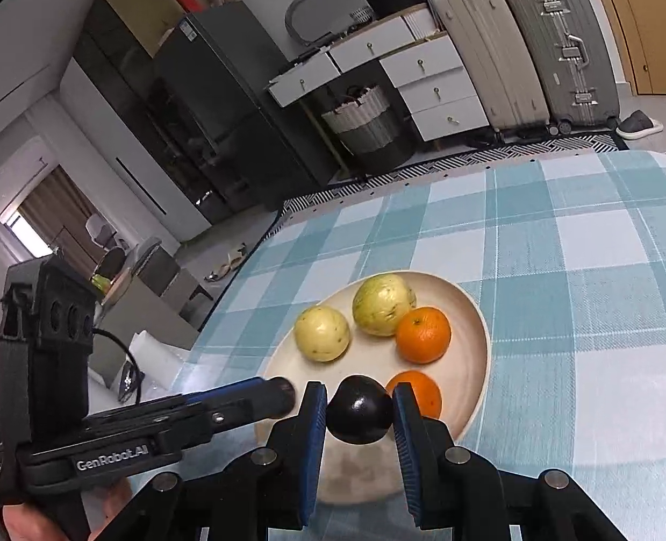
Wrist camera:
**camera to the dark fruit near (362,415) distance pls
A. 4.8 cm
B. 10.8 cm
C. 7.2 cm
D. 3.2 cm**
B

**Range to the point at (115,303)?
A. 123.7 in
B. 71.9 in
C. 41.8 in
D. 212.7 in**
C

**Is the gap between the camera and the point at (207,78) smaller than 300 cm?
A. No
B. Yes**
B

